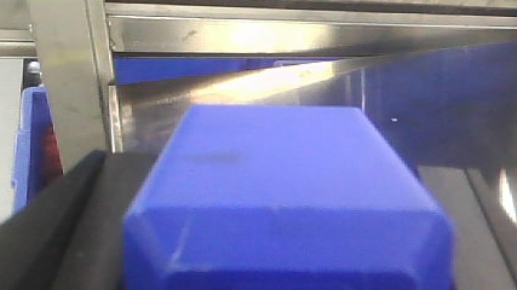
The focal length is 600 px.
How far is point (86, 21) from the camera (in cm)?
53.3
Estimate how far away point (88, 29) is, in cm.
53.8
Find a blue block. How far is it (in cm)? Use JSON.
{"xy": [287, 245], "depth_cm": 7.3}
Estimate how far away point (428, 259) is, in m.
0.072
